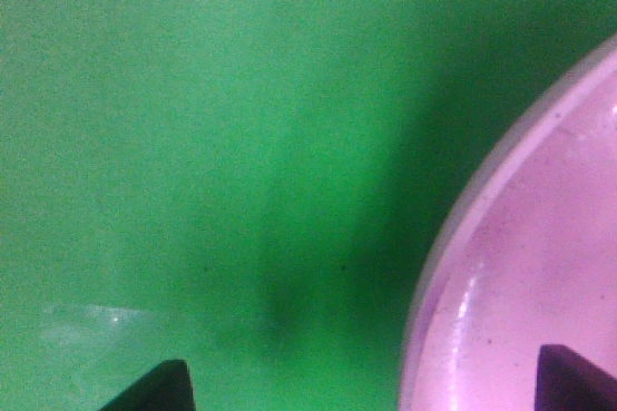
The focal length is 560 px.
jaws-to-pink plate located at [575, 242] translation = Right: 0.055 m, up: 0.023 m and forward: 0.029 m
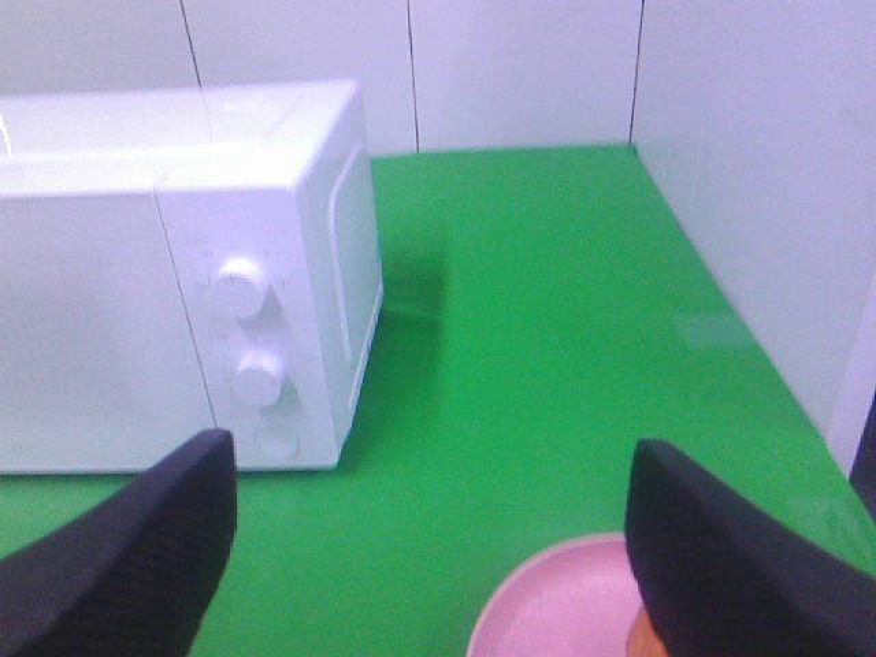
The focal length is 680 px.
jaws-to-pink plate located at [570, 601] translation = Right: 0.091 m, down: 0.270 m and forward: 0.248 m
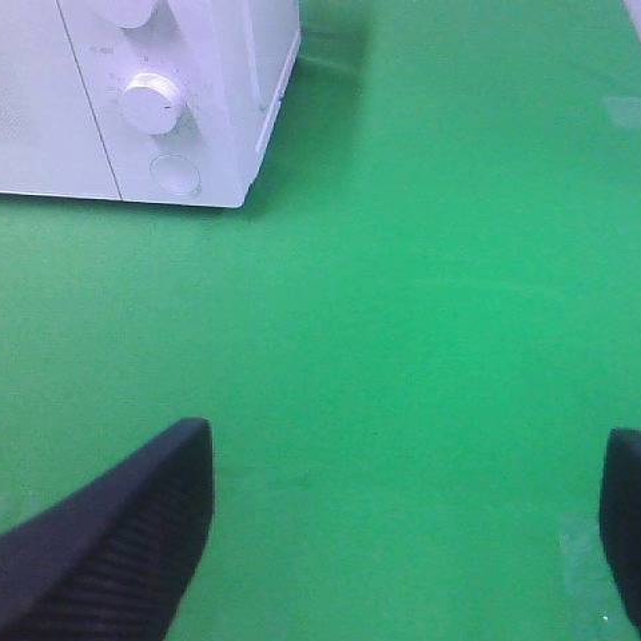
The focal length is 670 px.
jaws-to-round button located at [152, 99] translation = Left: 0.160 m, up: 0.037 m and forward: 0.347 m
